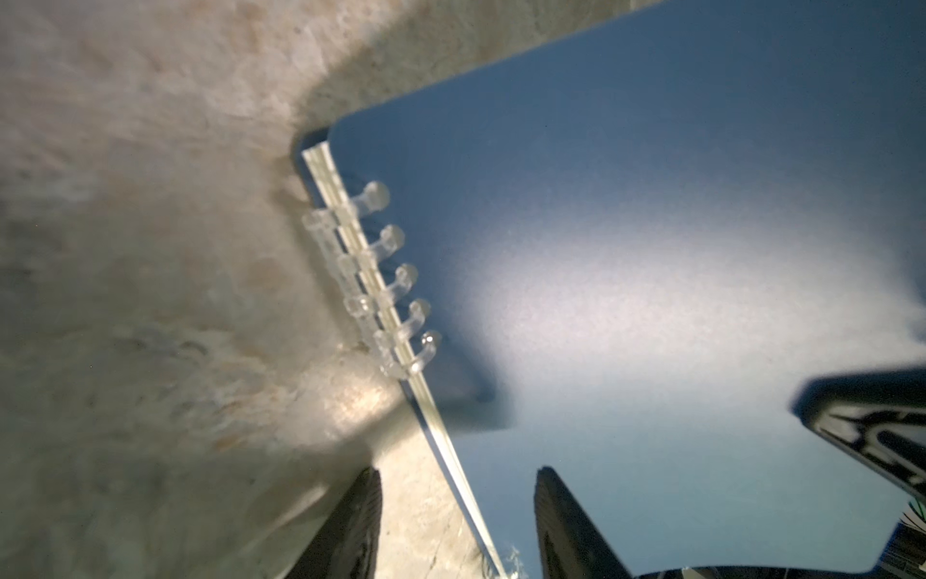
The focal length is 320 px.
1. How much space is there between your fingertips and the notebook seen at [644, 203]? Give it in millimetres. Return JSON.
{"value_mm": 84}
